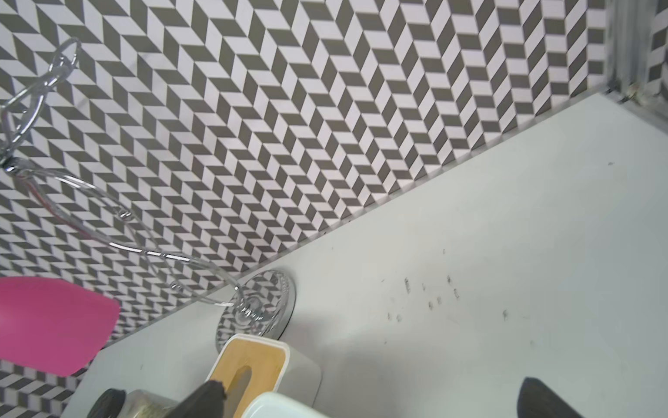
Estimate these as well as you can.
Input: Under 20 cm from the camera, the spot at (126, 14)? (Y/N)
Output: N
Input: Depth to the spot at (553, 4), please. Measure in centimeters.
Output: Approx. 33.5 cm
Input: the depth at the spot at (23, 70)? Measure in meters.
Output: Approx. 0.385 m
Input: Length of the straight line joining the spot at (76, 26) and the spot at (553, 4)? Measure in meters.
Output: Approx. 0.543 m
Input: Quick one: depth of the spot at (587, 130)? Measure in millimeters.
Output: Approx. 352 mm
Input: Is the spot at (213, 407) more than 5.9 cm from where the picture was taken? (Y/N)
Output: Y
